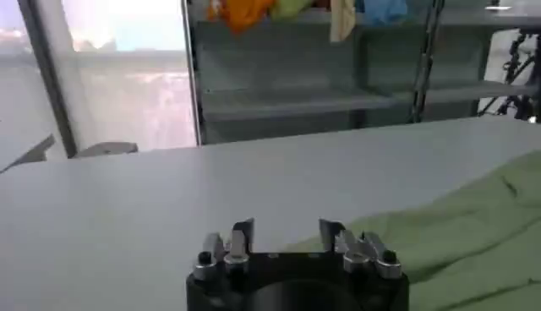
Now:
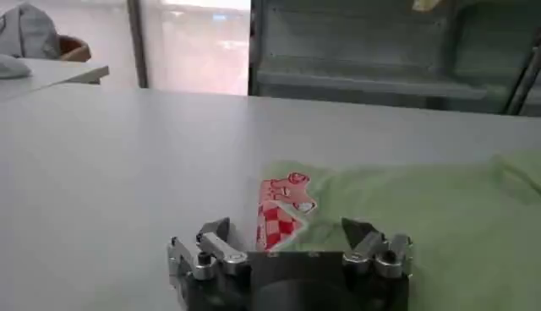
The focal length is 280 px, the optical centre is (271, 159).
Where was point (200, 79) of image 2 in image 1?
[135, 125]
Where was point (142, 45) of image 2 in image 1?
[61, 99]
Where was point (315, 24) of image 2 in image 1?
[244, 58]
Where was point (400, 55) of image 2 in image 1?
[322, 76]
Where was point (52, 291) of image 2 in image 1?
out of view
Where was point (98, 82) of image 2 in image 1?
[43, 156]
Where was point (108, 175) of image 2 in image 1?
[153, 257]
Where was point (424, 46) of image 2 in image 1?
[339, 65]
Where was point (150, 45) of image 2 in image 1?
[71, 98]
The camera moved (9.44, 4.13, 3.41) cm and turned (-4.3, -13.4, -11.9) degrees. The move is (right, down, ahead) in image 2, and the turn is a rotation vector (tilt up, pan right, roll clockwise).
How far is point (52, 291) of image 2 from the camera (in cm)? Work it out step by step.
Match in image 1: out of view, so can't triangulate
Depth ≈ 16.4 cm
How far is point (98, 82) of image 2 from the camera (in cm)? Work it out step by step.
Match in image 1: (43, 156)
Lens distortion: small
With the camera's turn undone = (43, 156) rotated by (4.3, 13.4, 11.9) degrees = (141, 102)
Parallax in x = 141 - 98 = 43 px
Pixels from centre = 141 - 271 = -130 px
Depth = (focal length × move right - pixels from centre × move ahead) / parallax = (280 × 9.44 - (-130) × 3.41) / 43 = (2643.2 - (-443.3)) / 43 = 3086.5 / 43 = 71.8 cm
